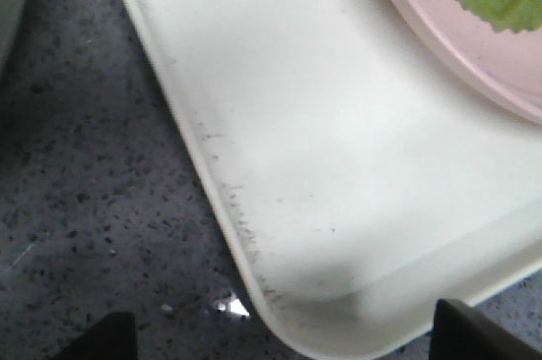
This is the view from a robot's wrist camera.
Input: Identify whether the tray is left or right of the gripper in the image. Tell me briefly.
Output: Right, I think.
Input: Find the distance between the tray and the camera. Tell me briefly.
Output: 0.171 metres.
